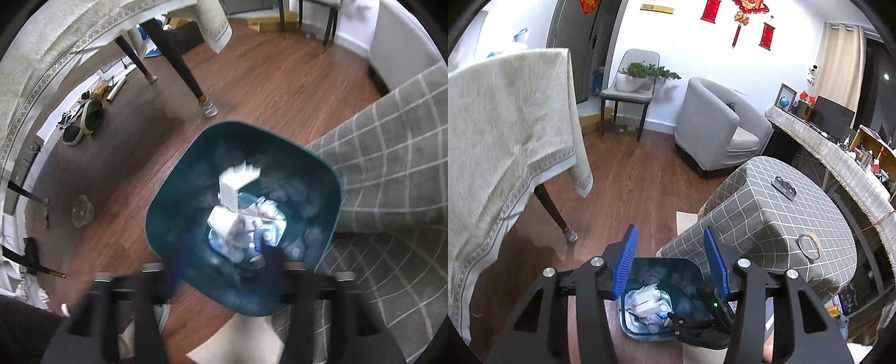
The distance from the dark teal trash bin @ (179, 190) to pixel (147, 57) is 142.1 centimeters.
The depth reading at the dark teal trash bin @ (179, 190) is 27.0 centimeters.
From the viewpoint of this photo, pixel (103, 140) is 71.1 centimeters away.
